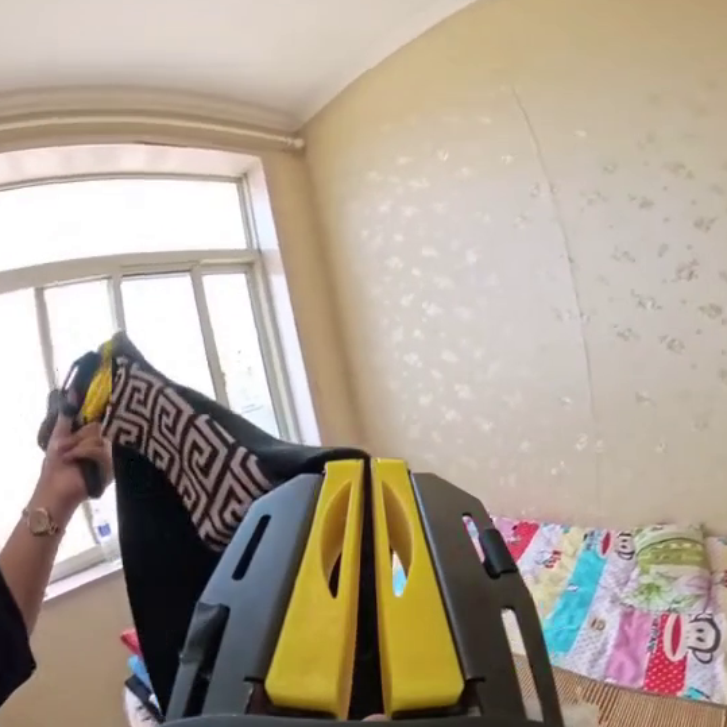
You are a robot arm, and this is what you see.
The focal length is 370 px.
Query: How far away from the viewer does the spot at pixel [375, 170] sit? (in m)
Result: Around 1.90 meters.
Query: How far does the spot at pixel [445, 157] lie from the point of view of this shot? (in m)
Result: Around 1.60 meters.
Query: What's the camera depth reading for the spot at pixel [596, 641]? (in m)
Result: Around 0.70 meters.
Query: Which is farther away in this picture, the spot at pixel [483, 229] or the spot at pixel [225, 345]?
Result: The spot at pixel [225, 345].
Query: In the actual world, the spot at pixel [483, 229] is how far from the spot at pixel [596, 641]? (in m)
Result: Around 1.54 meters.
Query: How far off is the spot at pixel [532, 569] from whoever took this picture? (in m)
Result: Around 1.11 meters.
